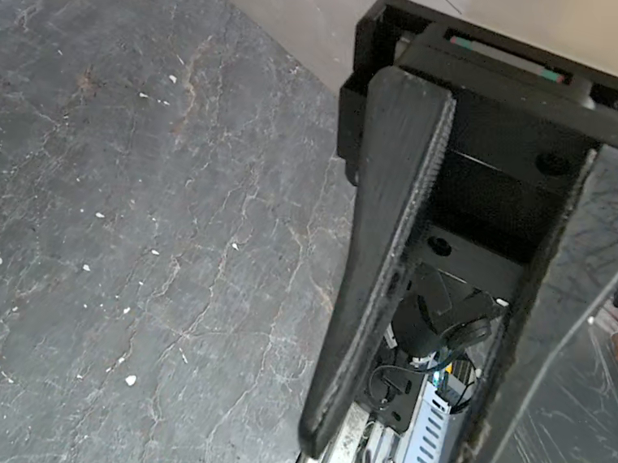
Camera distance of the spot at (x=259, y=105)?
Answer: Approximately 684 millimeters.
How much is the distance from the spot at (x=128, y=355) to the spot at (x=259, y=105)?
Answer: Looks like 336 millimeters.
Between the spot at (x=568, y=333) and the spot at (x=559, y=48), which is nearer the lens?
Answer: The spot at (x=568, y=333) is nearer the lens.
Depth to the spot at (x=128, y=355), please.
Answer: Looks like 466 millimeters.
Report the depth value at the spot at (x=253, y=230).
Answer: The spot at (x=253, y=230) sits about 585 millimeters away.
